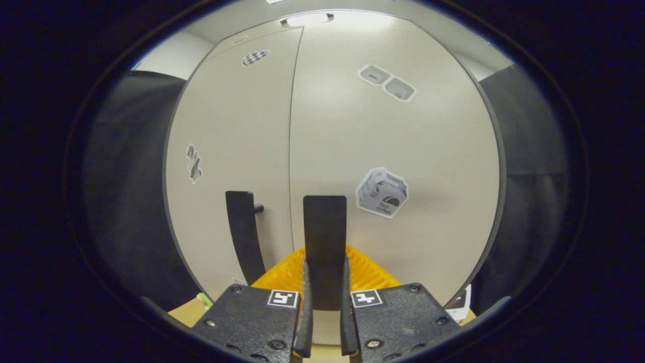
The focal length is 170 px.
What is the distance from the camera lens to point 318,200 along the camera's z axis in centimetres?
11.1

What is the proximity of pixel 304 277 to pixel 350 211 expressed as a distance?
0.249ft

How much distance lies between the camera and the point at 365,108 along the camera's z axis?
132mm

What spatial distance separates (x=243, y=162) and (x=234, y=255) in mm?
136

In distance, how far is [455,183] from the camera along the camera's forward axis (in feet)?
0.40

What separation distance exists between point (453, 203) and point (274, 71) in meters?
0.26

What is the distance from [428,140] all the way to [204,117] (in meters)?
0.27

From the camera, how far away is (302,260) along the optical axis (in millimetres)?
113

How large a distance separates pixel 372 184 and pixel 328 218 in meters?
0.05

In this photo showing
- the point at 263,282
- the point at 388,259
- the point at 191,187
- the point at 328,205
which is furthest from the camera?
the point at 191,187

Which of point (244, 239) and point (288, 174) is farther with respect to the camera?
point (288, 174)

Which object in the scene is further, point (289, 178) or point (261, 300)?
point (289, 178)

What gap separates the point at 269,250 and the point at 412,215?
6.05 inches

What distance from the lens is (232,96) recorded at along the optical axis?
0.15 meters

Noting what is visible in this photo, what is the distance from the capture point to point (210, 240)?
0.565ft

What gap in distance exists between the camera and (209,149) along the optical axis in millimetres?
161

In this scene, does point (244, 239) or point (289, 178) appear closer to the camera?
point (244, 239)

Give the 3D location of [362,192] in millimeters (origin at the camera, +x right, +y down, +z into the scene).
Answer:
(34, 7, 138)

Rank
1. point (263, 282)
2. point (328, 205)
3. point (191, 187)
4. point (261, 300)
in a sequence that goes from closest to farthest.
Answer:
point (261, 300) < point (263, 282) < point (328, 205) < point (191, 187)

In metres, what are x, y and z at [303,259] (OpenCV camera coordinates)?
(-0.016, 0.067, 0.115)

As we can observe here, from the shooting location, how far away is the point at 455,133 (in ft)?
0.38

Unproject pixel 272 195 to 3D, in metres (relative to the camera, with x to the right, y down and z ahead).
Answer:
(-0.051, 0.012, 0.154)

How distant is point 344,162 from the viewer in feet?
0.46
